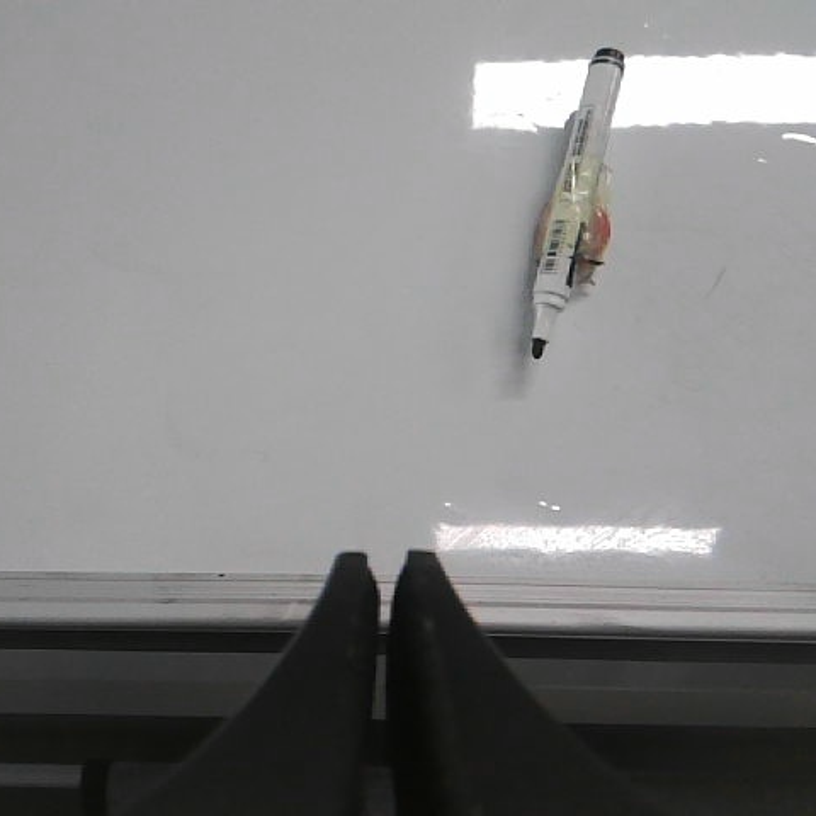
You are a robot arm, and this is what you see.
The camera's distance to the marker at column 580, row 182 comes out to 34.5 centimetres.
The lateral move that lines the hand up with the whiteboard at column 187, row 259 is 8.1 centimetres left.
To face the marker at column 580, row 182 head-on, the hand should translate 8.4 centimetres right and 2.4 centimetres up.
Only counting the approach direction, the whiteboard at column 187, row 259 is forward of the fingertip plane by 25.5 centimetres.
